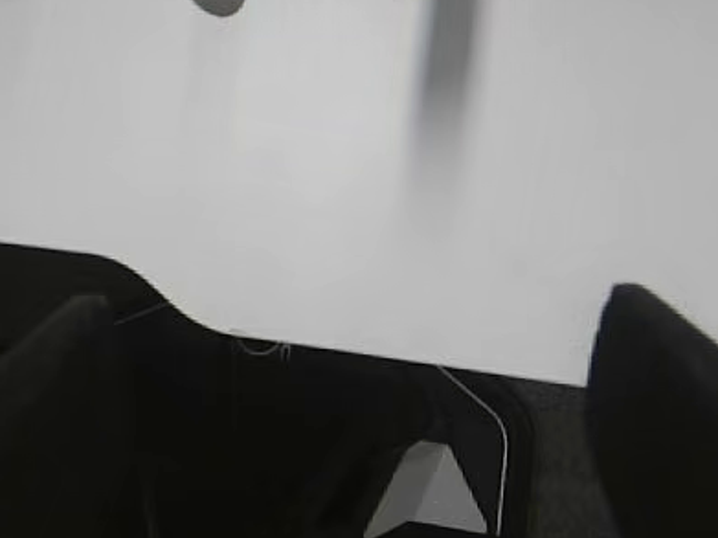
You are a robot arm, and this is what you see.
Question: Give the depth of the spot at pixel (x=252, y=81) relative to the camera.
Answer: 35.1 cm

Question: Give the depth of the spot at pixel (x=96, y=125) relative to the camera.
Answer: 36.5 cm

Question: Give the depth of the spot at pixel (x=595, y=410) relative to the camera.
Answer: 12.1 cm

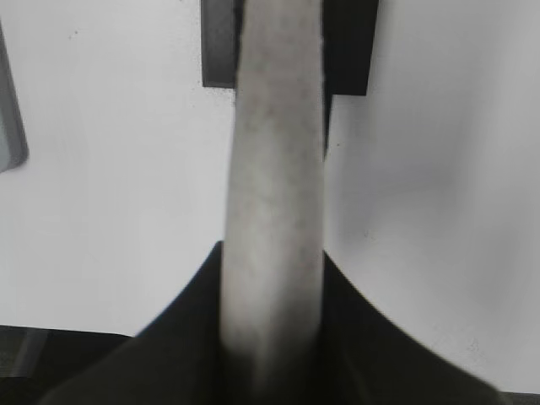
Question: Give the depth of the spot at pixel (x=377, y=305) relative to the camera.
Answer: 25.1 cm

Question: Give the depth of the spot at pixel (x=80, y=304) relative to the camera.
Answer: 25.8 cm

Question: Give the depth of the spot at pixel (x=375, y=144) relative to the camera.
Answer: 21.1 cm

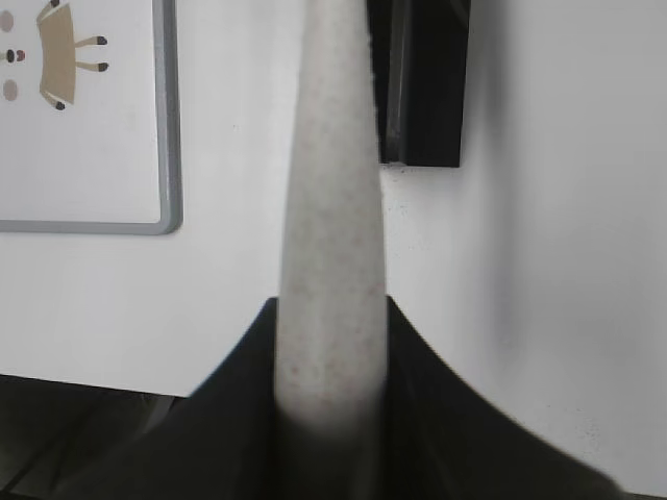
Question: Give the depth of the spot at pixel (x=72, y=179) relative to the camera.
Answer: 33.2 cm

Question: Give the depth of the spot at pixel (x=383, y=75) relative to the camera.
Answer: 17.7 cm

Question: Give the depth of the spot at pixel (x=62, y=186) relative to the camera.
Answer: 33.4 cm

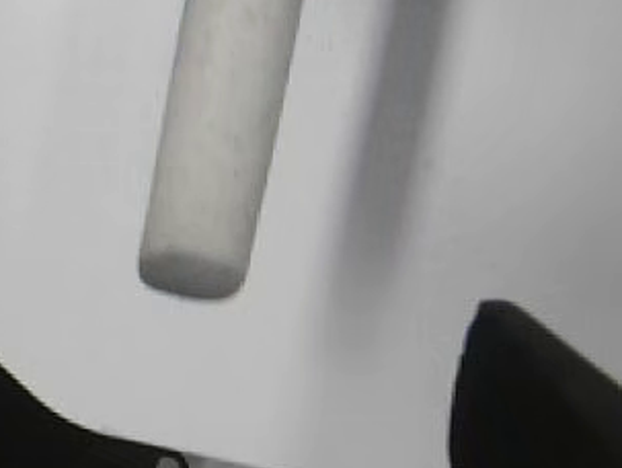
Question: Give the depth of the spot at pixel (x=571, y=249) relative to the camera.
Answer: 31.3 cm

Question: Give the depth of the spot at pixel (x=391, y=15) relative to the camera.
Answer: 29.5 cm

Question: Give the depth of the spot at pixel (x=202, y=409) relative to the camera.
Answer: 33.0 cm

